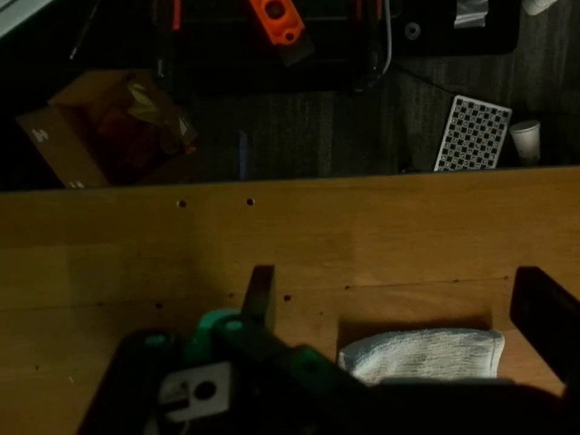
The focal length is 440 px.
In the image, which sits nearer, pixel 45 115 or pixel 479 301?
pixel 479 301

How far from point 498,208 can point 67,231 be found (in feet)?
1.752

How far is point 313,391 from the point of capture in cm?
8.3

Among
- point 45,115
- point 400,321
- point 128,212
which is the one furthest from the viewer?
point 45,115

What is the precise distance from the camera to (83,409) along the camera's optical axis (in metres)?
0.578

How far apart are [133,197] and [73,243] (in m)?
0.090

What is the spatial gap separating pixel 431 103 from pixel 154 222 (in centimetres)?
114.6

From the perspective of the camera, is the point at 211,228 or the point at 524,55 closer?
the point at 211,228

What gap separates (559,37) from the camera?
1415 mm

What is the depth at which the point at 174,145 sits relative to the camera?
1.310 metres

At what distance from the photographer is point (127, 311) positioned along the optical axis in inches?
22.02

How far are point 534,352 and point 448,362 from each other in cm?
13.0

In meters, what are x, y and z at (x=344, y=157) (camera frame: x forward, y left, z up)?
(1.449, -0.180, 0.196)

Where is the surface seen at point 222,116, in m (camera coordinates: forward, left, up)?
(1.406, 0.212, 0.318)

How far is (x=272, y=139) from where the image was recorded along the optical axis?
4.681 feet

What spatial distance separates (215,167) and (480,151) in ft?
2.877

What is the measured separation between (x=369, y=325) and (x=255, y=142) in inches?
37.59

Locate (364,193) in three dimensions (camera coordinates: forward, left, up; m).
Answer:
(0.548, -0.093, 0.030)

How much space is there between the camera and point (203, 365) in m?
0.112

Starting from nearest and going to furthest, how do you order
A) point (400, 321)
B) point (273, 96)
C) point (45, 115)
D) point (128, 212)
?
point (128, 212) < point (400, 321) < point (45, 115) < point (273, 96)

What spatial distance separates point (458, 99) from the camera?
1.420m

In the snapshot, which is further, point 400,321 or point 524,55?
point 524,55

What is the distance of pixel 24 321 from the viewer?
55.6cm
